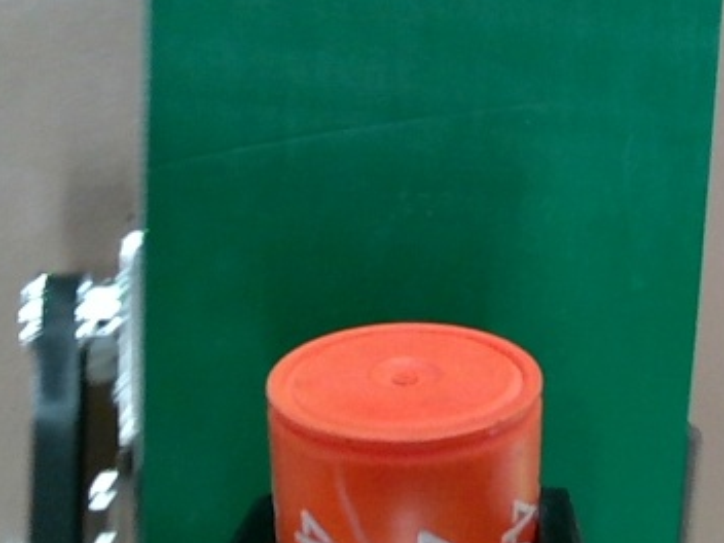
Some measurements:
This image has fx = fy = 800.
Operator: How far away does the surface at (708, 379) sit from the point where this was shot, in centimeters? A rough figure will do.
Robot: 31
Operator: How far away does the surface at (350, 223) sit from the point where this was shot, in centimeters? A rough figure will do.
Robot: 20
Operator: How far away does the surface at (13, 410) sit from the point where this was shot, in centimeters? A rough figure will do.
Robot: 25
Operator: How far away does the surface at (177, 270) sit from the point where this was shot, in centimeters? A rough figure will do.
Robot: 19
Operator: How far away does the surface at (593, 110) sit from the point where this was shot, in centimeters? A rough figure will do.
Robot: 20
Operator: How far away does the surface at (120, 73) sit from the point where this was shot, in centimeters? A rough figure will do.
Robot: 24
